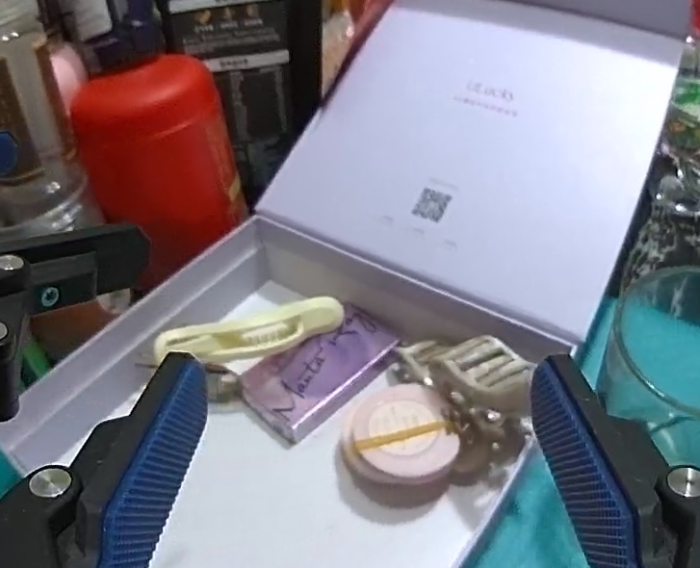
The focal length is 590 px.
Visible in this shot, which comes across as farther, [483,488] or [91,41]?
[91,41]

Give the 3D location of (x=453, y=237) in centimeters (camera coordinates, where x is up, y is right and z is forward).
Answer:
(2.6, 5.8, 33.0)

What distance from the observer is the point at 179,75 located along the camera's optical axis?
0.338 meters

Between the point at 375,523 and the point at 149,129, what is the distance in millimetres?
252

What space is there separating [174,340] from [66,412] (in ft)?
0.261

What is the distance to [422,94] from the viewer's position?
1.227 ft

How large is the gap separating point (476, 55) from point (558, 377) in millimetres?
317

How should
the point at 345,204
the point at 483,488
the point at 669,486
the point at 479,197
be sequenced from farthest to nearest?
1. the point at 345,204
2. the point at 479,197
3. the point at 483,488
4. the point at 669,486

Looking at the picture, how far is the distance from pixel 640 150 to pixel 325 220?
19.5cm

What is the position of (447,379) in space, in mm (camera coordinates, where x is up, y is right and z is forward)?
(-47, 47, 285)

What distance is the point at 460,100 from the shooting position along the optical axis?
1.189 ft

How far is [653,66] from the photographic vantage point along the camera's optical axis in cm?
32.4

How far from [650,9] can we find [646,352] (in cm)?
22.6

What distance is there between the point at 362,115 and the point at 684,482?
1.118 feet

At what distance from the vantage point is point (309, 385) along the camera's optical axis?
328mm

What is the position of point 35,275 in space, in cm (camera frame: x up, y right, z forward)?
(0.0, -7.3, 12.4)

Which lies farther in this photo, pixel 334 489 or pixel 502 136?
pixel 502 136

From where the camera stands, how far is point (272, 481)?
30.2 centimetres

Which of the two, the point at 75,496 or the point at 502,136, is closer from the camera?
the point at 75,496

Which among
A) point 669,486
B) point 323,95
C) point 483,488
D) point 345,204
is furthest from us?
point 323,95

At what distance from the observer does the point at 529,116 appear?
13.43 inches

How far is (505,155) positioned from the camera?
0.336 meters

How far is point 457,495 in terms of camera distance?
0.289m
